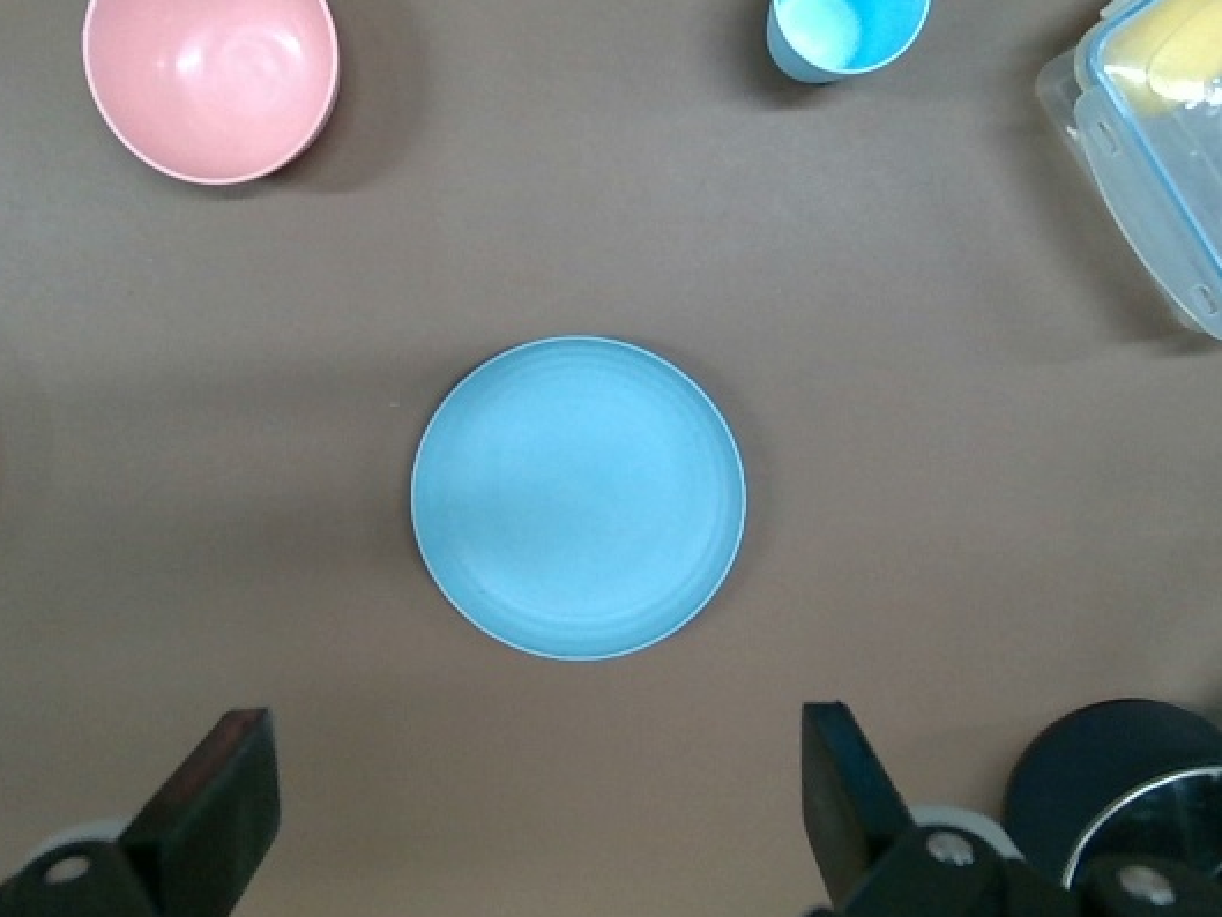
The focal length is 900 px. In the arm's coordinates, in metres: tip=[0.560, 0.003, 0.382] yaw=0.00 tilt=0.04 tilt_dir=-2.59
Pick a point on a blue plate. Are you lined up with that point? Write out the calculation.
Blue plate: at (578, 479)
Spot straight below the gripper: (601, 402)
Error right in the image ≈ -0.014 m
Error up in the image ≈ -0.048 m
Image right, in the arm's axes = (cos(yaw), sin(yaw)) = (cos(0.00), sin(0.00)) = (1.000, 0.000)
Image up, in the arm's axes = (-sin(yaw), cos(yaw)) = (0.000, 1.000)
Move = error right * image right + error up * image up = -0.014 * (1.000, 0.000) + (-0.048) * (0.000, 1.000) = (-0.014, -0.048) m
New position = tip + move = (0.560, 0.003) + (-0.014, -0.048) = (0.546, -0.045) m
Distance to move = sqrt((-0.014)^2 + (-0.048)^2) = 0.050 m
Lined up (within 0.02 m)? 0.050 >= 0.02, so no
